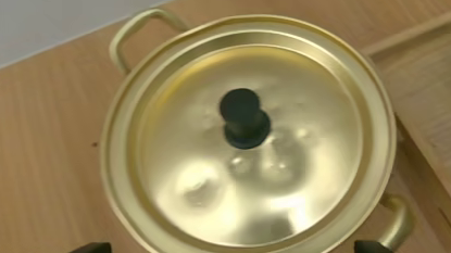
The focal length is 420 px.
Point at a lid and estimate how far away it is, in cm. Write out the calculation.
Location: (249, 149)
Edges: (102, 146), (393, 146)
Apparent span = 393 − 102 = 291 px
Physical span ≈ 16.8 cm
Distance from the camera = focal length × physical span ÷ apparent span = 420 × 16.8 ÷ 291 = 24.2 cm
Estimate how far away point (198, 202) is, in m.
0.23
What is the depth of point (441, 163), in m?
0.28
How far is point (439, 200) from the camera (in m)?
0.28
